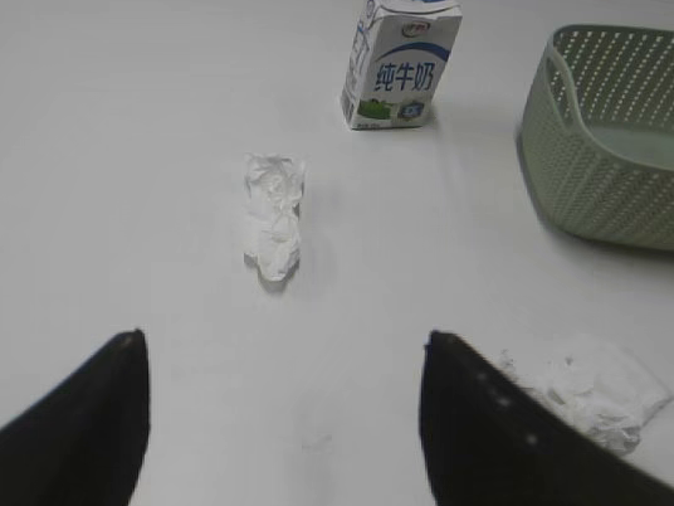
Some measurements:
left or right: which way does the smaller wad go to reach the larger tissue?
A. right
B. left
A
To increase the distance from the carton at x=397, y=58, which vertical direction in the image should the gripper take?
A. up
B. down
B
Moving the carton at x=397, y=58 toward the larger tissue: is that a move to the left or to the right in this view?
A. left
B. right
B
Using the larger tissue as the anchor, which vertical direction in the image is the carton at x=397, y=58? Pick up or down.
A. down
B. up
B
Is the larger tissue down or up from the smaller wad as it appears in the image?
A. up
B. down
B
Does the gripper undershoot the larger tissue with its fingertips when it advances 10 cm in its pointing direction?
A. Yes
B. No
A
